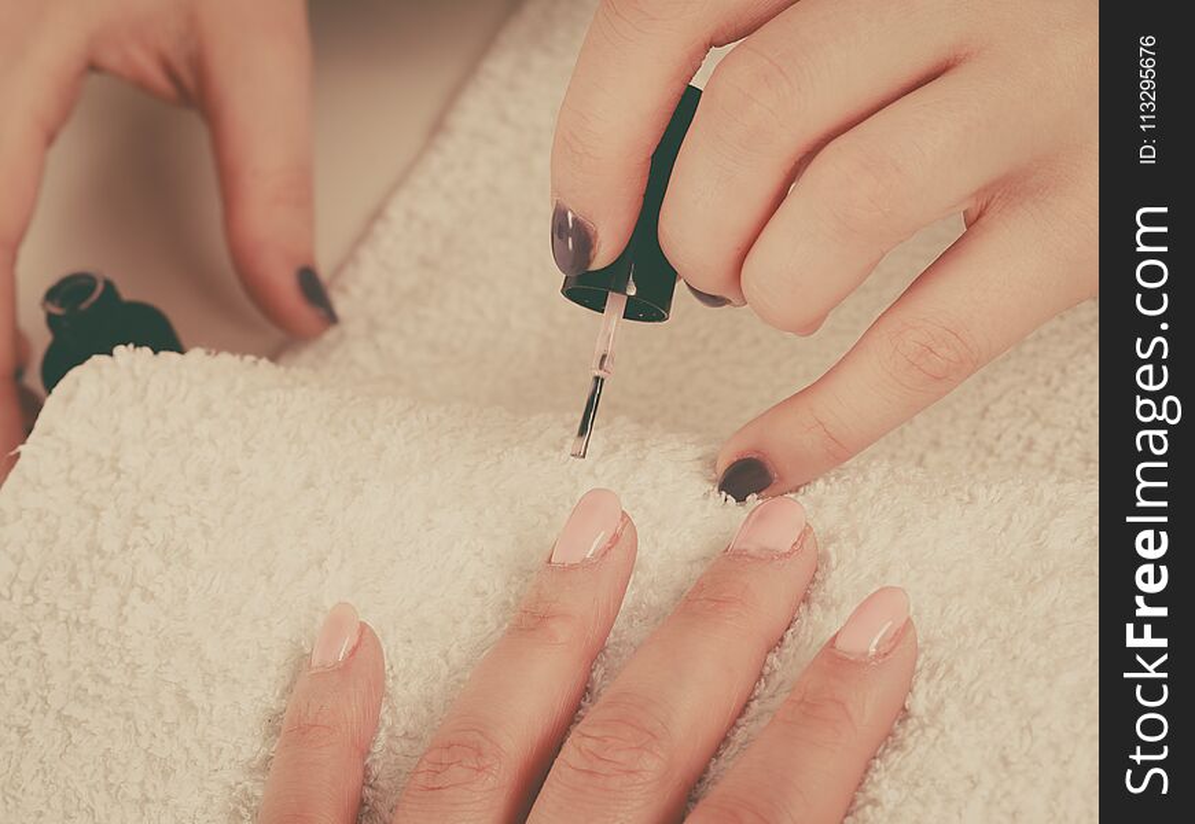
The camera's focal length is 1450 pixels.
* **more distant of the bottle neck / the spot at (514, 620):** the bottle neck
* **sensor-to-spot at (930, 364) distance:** 21.4 centimeters
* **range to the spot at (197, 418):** 22.4 centimeters
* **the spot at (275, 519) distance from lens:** 21.6 centimeters
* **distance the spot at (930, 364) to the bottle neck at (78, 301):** 14.4 centimeters
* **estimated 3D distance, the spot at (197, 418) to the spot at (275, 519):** 2.2 centimeters
